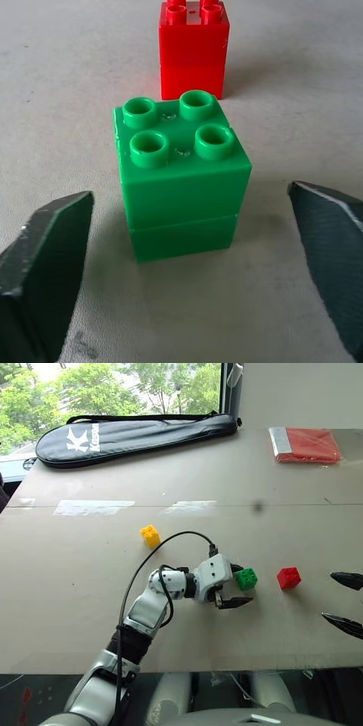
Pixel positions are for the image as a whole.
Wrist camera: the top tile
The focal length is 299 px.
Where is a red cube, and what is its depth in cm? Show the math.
Location: (193, 51)
Endpoints: (159, 49), (226, 49)
Size in pixels = 226 - 159 = 67 px
Physical size ≈ 3.0 cm
Distance = focal length × physical size / size in pixels = 299 × 3.0 / 67 = 13.4 cm
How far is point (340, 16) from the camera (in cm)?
21.8
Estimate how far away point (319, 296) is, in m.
0.086
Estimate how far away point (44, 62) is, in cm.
18.7
